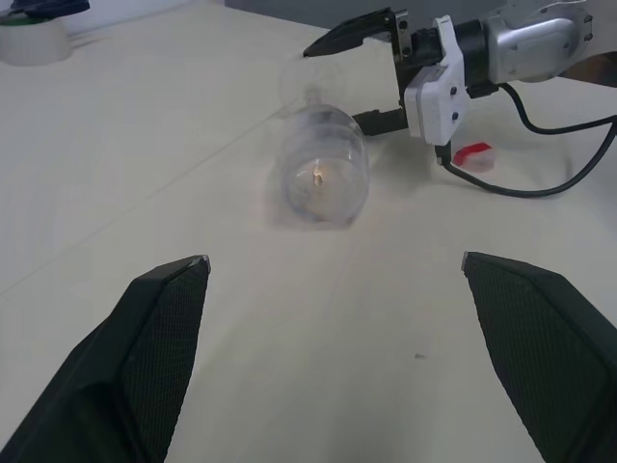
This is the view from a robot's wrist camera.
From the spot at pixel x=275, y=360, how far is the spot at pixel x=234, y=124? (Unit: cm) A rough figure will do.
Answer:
roughly 27 cm
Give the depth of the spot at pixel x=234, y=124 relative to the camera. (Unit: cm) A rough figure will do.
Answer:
I'd estimate 40 cm.
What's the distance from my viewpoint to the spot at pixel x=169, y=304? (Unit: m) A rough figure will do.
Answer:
0.08 m, roughly.
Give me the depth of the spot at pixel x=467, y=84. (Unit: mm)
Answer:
Looks like 286 mm.
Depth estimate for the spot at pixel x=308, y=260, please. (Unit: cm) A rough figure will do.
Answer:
Close to 26 cm.
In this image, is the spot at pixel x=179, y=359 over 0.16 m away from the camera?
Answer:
Nope
